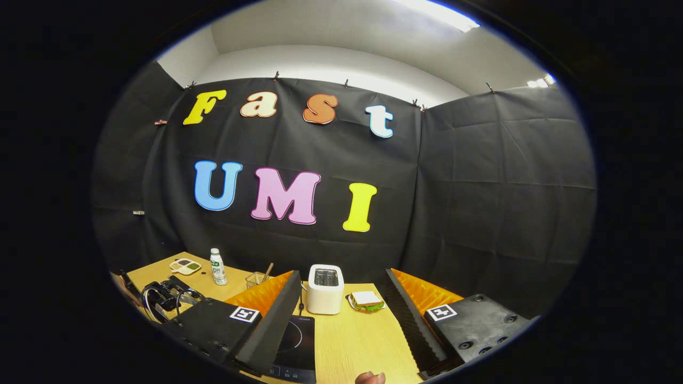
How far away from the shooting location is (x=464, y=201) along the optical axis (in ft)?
2.577

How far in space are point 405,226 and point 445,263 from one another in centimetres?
40.5

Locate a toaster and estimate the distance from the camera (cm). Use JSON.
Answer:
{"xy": [325, 289], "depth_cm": 48.5}

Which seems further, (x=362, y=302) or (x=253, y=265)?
(x=253, y=265)

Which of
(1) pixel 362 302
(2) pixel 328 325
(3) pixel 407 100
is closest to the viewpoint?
(2) pixel 328 325

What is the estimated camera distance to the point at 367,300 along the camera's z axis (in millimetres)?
552

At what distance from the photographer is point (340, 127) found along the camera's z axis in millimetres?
1020

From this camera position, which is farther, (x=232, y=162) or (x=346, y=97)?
(x=346, y=97)

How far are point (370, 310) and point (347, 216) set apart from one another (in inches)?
24.06

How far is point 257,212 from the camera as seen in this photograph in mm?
886

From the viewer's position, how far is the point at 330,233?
0.972 m

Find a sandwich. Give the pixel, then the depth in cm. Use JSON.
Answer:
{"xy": [366, 300], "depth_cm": 55.2}

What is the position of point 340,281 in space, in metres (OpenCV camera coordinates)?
(-0.008, 0.348, 0.542)

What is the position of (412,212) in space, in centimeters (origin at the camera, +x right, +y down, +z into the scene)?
(48.4, 12.5, 110.6)

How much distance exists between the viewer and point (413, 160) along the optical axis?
3.724 ft

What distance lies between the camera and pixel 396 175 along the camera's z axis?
1.087 meters

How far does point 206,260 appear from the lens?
722mm

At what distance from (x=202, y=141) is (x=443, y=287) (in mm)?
1772

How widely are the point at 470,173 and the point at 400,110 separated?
0.776m
